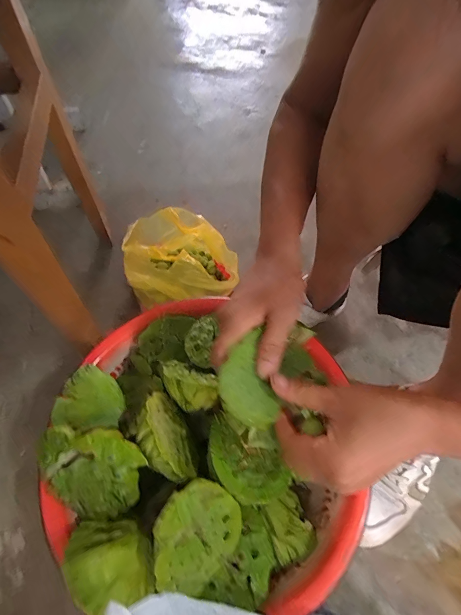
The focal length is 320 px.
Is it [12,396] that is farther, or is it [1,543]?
[12,396]

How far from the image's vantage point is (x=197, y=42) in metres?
1.108

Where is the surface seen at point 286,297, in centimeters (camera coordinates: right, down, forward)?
(4.9, -0.8, 27.7)

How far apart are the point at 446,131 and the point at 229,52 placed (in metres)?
1.180

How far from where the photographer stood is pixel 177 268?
1.550 ft

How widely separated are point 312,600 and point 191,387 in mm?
216

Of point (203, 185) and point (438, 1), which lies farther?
point (203, 185)

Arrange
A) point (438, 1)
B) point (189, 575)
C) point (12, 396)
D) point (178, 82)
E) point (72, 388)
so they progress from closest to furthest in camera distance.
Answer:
1. point (438, 1)
2. point (189, 575)
3. point (72, 388)
4. point (12, 396)
5. point (178, 82)

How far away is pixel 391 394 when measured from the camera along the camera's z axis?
0.768 ft

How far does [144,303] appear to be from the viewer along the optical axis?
52.9 cm

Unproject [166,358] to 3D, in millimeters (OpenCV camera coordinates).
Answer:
(-83, 67, 415)

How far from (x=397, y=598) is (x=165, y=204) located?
0.736m

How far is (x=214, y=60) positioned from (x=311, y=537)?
1.292 meters

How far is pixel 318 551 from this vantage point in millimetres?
317

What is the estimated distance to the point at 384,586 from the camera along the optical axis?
37.5 centimetres

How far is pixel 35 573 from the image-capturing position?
36.8cm

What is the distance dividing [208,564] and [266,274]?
10.49 inches

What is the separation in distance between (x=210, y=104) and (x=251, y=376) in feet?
2.988

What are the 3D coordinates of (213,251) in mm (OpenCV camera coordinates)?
(-29, -97, 548)

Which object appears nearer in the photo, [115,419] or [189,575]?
[189,575]

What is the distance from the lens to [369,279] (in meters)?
0.613

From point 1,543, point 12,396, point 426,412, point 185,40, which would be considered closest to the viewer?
point 426,412

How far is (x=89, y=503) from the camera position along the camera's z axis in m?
0.304
